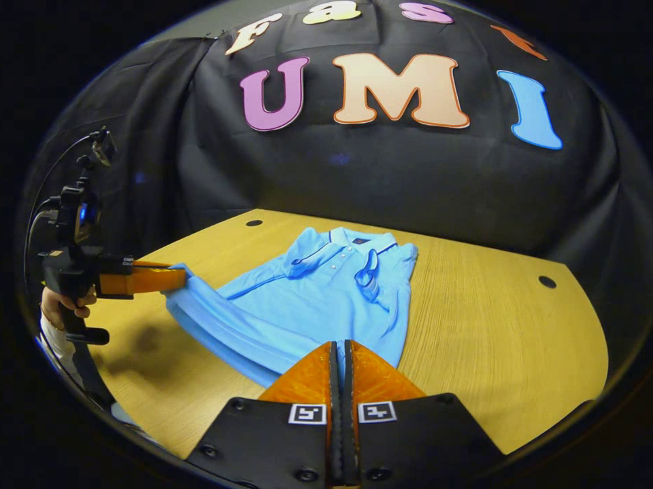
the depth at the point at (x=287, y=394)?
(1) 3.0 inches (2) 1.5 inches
(1)

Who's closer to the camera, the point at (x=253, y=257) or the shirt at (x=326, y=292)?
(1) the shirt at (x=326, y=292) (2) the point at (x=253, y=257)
(1)

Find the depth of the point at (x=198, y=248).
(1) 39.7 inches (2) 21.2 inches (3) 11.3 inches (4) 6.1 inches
(2)

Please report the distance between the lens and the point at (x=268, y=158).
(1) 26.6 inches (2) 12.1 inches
(1)

